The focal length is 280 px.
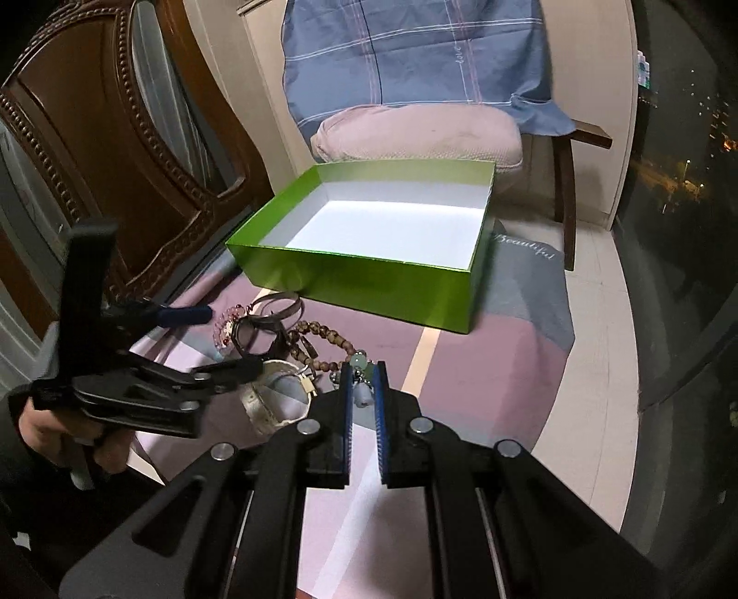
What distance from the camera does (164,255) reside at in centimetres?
29.9

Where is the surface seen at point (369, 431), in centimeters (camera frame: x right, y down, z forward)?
(0.3, 9.9, 19.8)

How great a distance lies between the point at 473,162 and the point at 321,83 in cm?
83.9

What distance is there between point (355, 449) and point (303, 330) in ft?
0.420

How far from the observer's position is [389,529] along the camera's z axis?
0.143 m

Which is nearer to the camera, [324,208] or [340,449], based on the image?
[340,449]

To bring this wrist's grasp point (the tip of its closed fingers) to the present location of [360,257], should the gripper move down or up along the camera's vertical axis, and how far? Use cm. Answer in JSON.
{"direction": "up", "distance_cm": 6.8}

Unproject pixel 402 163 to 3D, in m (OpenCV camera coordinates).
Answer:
(0.050, -0.182, 0.348)

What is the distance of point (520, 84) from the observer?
597mm

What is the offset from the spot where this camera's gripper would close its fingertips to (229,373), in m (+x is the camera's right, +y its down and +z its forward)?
(-0.081, 0.007, 0.021)

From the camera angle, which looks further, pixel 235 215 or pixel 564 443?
pixel 564 443

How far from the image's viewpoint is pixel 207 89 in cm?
28.3

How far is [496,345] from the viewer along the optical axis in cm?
21.5

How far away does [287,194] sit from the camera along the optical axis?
37.5 centimetres

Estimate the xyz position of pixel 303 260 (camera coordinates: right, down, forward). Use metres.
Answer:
(-0.056, -0.035, 0.254)

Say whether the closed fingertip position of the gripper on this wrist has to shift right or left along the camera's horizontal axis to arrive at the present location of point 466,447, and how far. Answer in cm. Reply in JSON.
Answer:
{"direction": "right", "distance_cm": 2.7}

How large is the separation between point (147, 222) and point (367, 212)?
0.307 metres

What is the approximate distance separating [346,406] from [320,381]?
15.0 centimetres

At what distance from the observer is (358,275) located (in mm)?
234

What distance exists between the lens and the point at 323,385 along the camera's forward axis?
9.20 inches

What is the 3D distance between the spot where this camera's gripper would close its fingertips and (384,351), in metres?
0.115

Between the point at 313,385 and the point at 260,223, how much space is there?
23.0cm

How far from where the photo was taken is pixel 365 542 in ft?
0.458

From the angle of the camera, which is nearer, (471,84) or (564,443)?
(564,443)

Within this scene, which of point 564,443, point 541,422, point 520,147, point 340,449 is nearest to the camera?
point 340,449

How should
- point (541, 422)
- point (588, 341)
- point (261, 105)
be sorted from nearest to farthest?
1. point (541, 422)
2. point (588, 341)
3. point (261, 105)

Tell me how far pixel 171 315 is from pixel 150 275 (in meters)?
0.147
